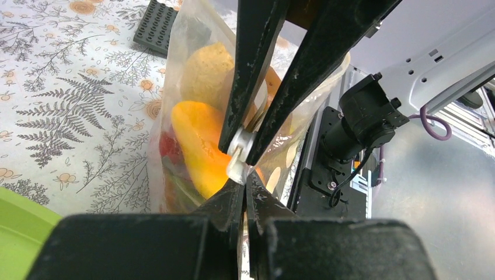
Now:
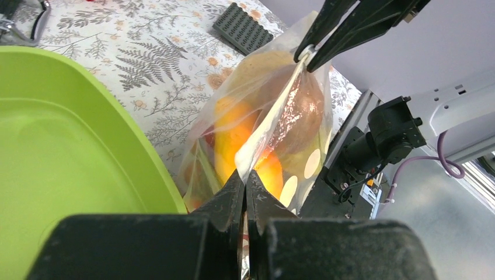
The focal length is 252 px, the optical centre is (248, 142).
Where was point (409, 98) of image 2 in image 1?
[380, 75]
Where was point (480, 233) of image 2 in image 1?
[472, 177]
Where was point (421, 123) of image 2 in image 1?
[399, 104]
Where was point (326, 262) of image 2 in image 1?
on the gripper
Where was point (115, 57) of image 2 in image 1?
[16, 125]
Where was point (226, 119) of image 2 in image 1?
hidden
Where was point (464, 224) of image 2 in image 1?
[457, 173]
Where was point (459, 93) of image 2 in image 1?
[435, 60]
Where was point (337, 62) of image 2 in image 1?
[290, 33]
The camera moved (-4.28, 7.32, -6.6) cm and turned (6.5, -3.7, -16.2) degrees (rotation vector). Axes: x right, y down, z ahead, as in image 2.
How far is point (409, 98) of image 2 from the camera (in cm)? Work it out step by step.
Same point in image 1: (380, 75)
Lens distortion: small
Corrected for the turn = (380, 75) rotated by (-6.5, 3.7, 16.2) degrees = (409, 145)
Parallax in y = 145 - 98 = 47 px
Pixels from centre = 145 - 142 = 3 px
Depth = (focal length × move down - pixels from centre × move ahead) / parallax = (252 × 7.32 - 3 × (-6.6)) / 47 = (1844.64 - (-19.8)) / 47 = 1864.44 / 47 = 39.7 cm
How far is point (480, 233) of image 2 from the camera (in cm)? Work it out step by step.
Same point in image 1: (472, 177)
Lens distortion: small
Corrected for the turn = (472, 177) rotated by (-6.5, 3.7, 16.2) degrees = (487, 280)
Parallax in y = 280 - 233 = 47 px
Pixels from centre = 280 - 142 = 138 px
Depth = (focal length × move down - pixels from centre × move ahead) / parallax = (252 × 7.32 - 138 × (-6.6)) / 47 = (1844.64 - (-910.8)) / 47 = 2755.44 / 47 = 58.6 cm
